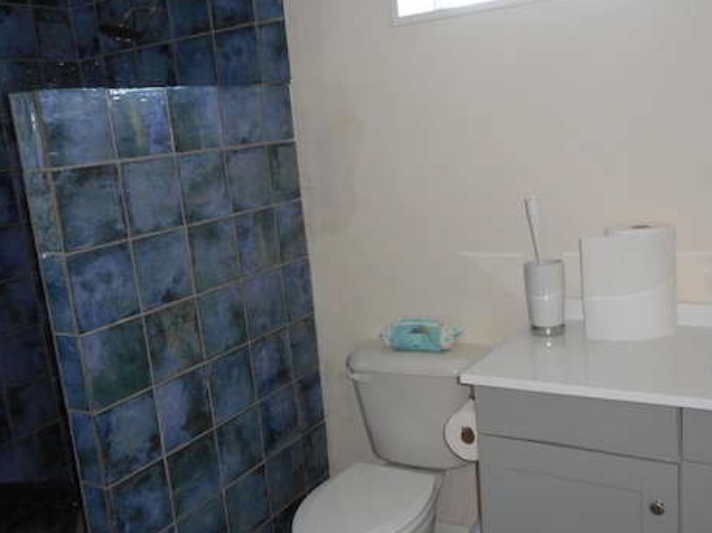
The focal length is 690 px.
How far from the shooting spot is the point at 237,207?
209 centimetres

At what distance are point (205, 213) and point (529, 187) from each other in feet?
3.05

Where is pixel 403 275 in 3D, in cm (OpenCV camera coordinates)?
(15, 3, 224)

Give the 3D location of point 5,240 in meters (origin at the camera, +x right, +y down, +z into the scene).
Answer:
(-1.28, -0.10, 2.50)

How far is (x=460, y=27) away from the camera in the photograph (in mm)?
1974

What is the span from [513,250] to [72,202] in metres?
1.21

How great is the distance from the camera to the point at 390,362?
207 centimetres

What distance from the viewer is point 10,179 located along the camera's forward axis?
2.51 m

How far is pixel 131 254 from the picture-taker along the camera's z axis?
175 centimetres

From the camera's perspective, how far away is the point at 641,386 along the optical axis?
1483mm

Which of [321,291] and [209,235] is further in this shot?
[321,291]

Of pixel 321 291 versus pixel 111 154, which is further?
pixel 321 291

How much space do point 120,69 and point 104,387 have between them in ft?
4.73

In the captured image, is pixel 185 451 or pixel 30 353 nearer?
pixel 185 451

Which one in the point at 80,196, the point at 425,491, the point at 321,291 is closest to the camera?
the point at 80,196

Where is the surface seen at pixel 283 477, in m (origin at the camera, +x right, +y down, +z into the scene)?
(-0.24, 0.71, 2.31)

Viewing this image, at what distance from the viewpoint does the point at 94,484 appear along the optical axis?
1.71m

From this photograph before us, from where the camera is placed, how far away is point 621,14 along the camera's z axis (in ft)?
5.79

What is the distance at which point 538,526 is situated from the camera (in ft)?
5.42

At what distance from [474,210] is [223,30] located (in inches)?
41.7

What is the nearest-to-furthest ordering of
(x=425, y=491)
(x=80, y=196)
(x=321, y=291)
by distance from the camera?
(x=80, y=196) → (x=425, y=491) → (x=321, y=291)

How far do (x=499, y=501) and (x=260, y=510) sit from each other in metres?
0.86

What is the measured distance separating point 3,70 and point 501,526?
7.41 feet
